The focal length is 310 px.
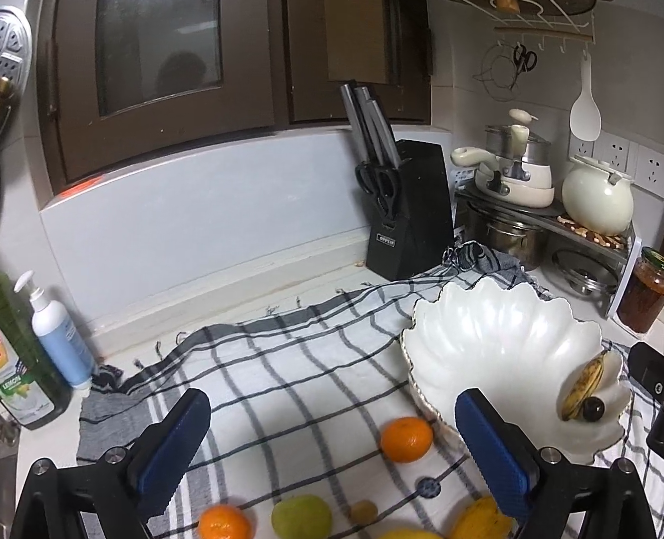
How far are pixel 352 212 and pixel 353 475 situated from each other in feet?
1.441

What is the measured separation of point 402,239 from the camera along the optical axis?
19.20 inches

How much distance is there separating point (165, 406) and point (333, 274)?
359 millimetres

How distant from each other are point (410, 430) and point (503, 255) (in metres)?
0.428

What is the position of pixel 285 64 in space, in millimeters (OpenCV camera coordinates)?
(-80, -361, 447)

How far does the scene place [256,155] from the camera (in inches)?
16.73

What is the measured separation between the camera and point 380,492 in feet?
0.717

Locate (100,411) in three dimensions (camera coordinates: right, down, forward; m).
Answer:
(-0.297, 0.170, 0.280)

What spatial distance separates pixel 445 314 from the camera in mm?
371

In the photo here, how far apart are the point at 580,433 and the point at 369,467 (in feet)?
0.781

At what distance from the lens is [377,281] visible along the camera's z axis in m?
0.534

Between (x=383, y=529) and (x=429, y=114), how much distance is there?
77.8 cm

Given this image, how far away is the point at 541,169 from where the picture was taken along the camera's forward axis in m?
0.474

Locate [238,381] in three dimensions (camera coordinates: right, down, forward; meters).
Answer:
(-0.115, 0.134, 0.343)

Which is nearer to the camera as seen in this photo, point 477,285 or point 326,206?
point 477,285

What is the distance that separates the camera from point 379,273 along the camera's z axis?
0.549m

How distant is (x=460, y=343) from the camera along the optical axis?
0.365 meters

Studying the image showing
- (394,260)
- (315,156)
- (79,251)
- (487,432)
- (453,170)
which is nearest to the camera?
(487,432)

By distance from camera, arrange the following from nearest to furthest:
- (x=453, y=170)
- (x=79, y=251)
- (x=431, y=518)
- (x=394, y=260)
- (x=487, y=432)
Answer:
(x=487, y=432) → (x=431, y=518) → (x=79, y=251) → (x=394, y=260) → (x=453, y=170)

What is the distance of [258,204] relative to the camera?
0.460 m

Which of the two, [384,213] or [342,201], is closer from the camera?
[384,213]

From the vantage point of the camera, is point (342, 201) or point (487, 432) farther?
point (342, 201)

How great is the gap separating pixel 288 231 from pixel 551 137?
635 mm
